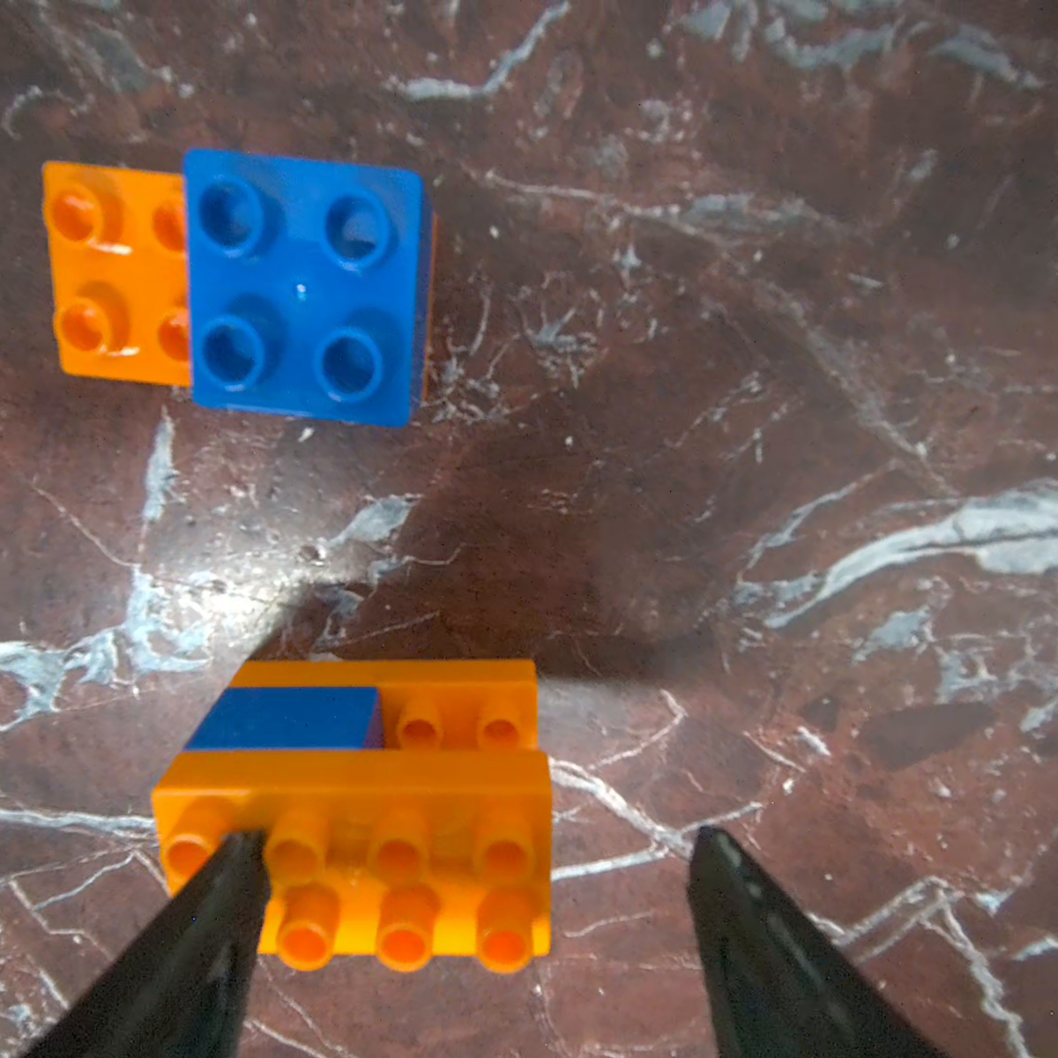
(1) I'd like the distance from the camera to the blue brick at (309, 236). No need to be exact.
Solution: approx. 8cm
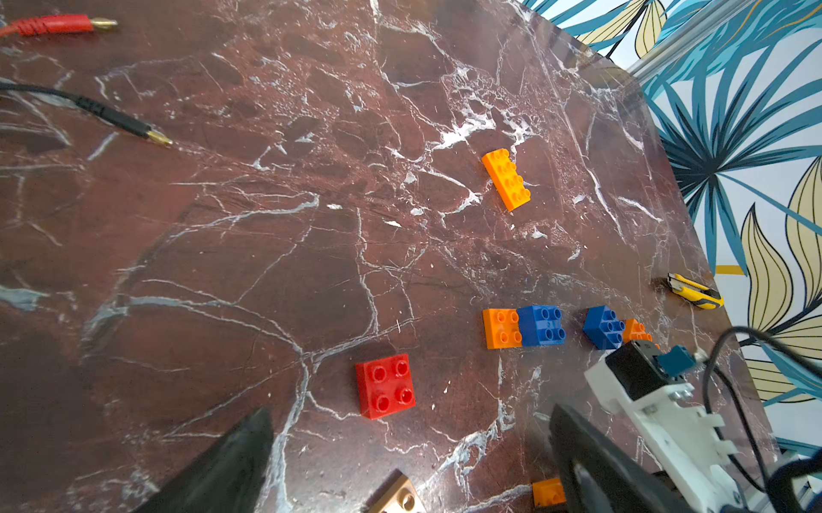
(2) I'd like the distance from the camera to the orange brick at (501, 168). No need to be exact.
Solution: approx. 31cm
